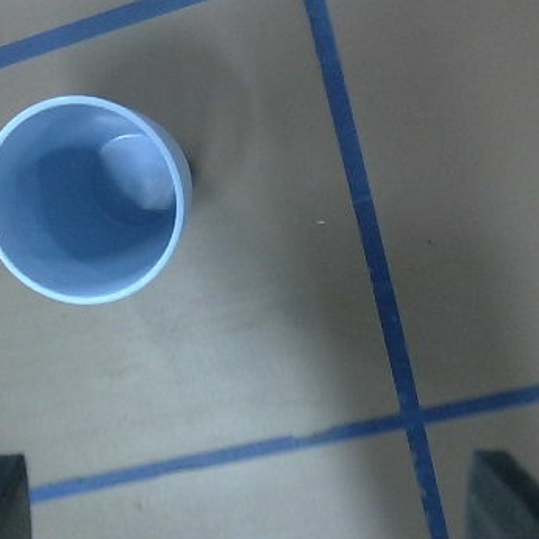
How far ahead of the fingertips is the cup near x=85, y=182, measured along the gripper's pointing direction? about 22.2 centimetres
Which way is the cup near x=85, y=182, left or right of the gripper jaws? left
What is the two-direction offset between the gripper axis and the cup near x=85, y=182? left 7.1 centimetres and up 4.7 centimetres
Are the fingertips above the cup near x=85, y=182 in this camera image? no
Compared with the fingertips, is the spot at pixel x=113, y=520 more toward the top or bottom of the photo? bottom
